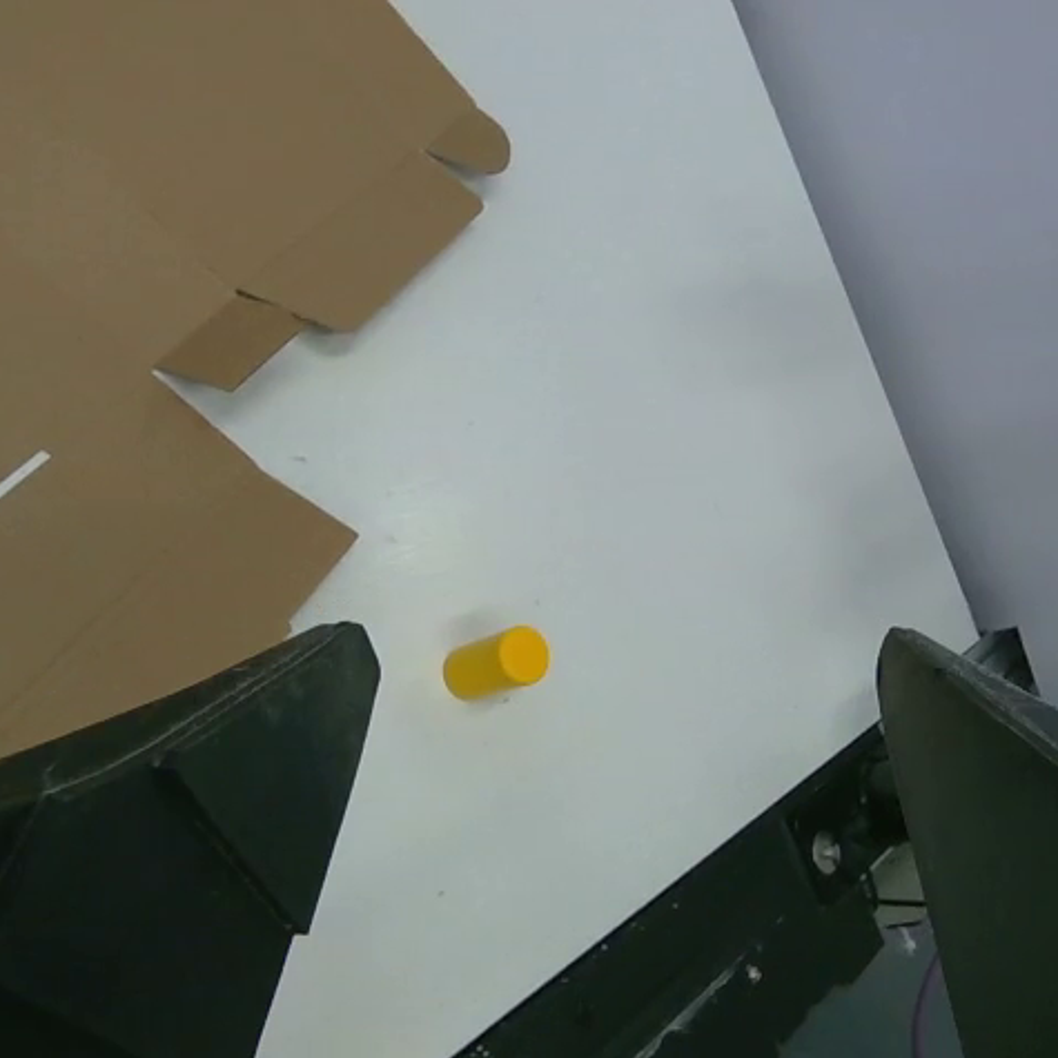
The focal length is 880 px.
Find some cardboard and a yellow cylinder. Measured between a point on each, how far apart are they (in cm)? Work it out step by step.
Cardboard: at (172, 183), depth ≈ 44.0 cm
Yellow cylinder: at (488, 667), depth ≈ 44.1 cm
Gap across the image ≈ 29.4 cm
Depth gap = 44.1 - 44.0 = 0.1 cm
Distance = sqrt(gap across the image^2 + depth gap^2) = sqrt(29.4^2 + 0.1^2) = 29.4 cm
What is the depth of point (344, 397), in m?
0.472
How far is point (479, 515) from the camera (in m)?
0.511
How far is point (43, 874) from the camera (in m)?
0.071
